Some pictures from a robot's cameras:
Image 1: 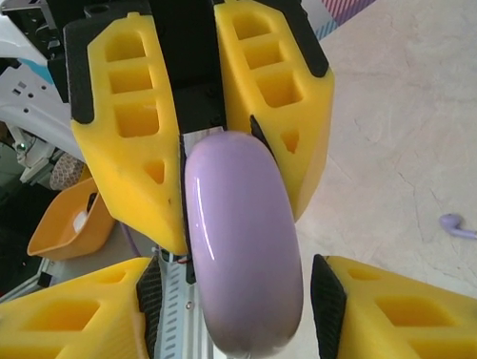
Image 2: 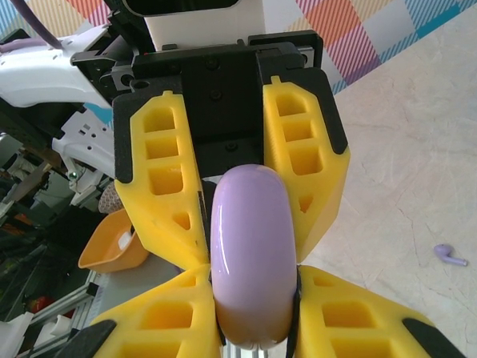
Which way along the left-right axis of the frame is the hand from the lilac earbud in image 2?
left

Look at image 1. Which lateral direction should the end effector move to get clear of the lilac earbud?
left

